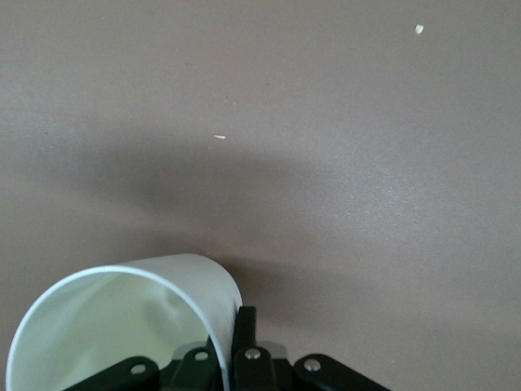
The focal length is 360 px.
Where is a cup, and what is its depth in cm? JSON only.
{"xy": [104, 315], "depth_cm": 17.3}
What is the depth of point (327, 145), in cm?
20.3
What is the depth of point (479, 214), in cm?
20.1
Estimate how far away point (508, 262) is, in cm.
20.1
